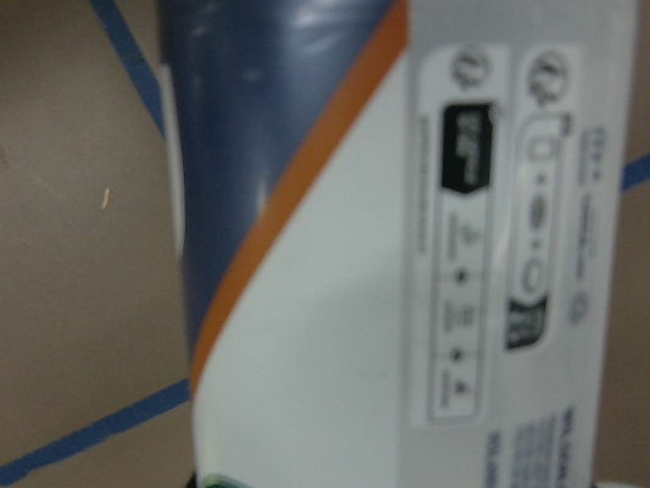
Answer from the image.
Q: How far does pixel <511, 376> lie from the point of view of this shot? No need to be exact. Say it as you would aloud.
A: ten centimetres
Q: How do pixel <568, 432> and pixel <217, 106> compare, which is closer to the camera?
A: pixel <217, 106>
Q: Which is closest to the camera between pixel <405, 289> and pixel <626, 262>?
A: pixel <405, 289>
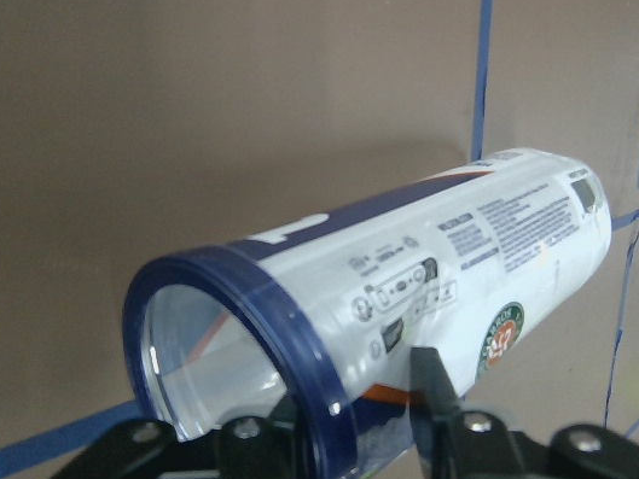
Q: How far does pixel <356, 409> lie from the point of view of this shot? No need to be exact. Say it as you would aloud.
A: thirteen centimetres
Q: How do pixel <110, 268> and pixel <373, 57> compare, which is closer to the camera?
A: pixel <110, 268>
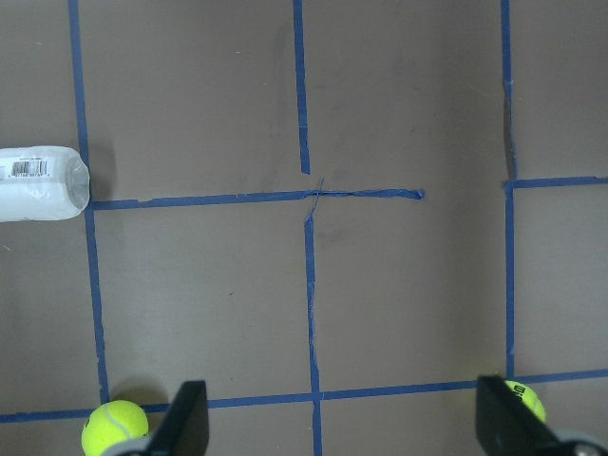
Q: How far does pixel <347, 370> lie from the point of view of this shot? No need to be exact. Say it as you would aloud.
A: fifty-two centimetres
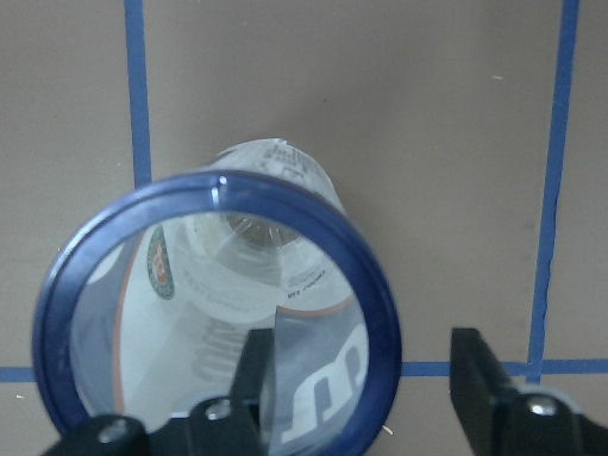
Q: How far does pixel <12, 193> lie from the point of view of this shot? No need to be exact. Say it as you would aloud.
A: thirty-two centimetres
